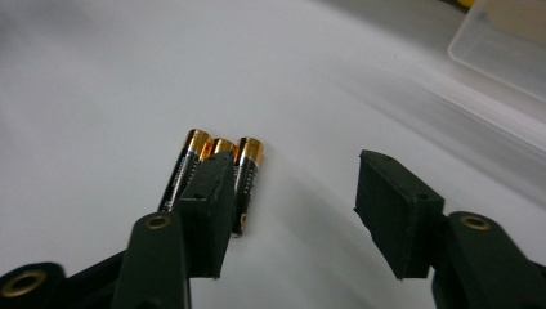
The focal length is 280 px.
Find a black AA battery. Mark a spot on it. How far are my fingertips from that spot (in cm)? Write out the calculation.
Where the fingertips would meet: at (294, 170), depth ≈ 11.2 cm
Black AA battery: at (251, 147), depth ≈ 14.7 cm
Ahead = object depth − fingertip depth = 14.7 − 11.2 = 3.5 cm
Right of the fingertips ≈ -2.0 cm
Down from the fingertips ≈ -1.0 cm
Straight-line distance = √(ahead² + right² + down²) = √(3.5² + (-2.0)² + (-1.0)²) = 4.2 cm
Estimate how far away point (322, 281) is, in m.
0.122
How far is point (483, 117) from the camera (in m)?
0.157
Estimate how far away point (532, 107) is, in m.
0.157
